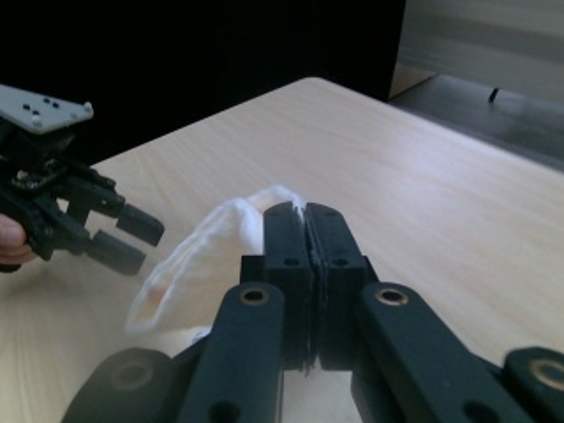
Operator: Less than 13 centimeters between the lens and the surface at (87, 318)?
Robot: no
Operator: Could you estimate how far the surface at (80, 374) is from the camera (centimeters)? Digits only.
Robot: 28.4
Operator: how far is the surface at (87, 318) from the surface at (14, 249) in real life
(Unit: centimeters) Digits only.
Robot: 8.1
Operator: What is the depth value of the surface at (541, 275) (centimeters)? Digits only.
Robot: 31.5
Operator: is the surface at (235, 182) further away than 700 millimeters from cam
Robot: no
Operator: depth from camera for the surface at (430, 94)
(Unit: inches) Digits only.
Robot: 75.0
